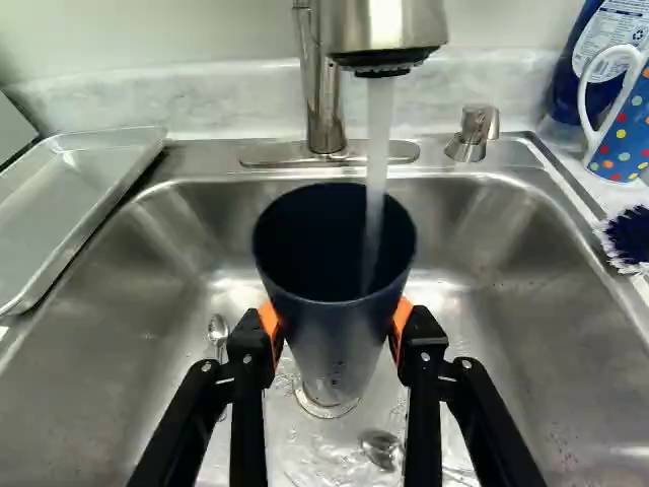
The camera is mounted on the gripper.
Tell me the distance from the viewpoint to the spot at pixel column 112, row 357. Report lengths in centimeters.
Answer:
28.8 centimeters
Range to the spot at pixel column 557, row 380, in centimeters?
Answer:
25.7 centimeters
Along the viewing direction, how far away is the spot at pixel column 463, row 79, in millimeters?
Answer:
340 millimeters
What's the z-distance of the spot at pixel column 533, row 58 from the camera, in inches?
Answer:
12.6 inches
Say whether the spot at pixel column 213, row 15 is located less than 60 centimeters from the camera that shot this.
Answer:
Yes
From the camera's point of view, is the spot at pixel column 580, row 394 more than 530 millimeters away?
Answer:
No
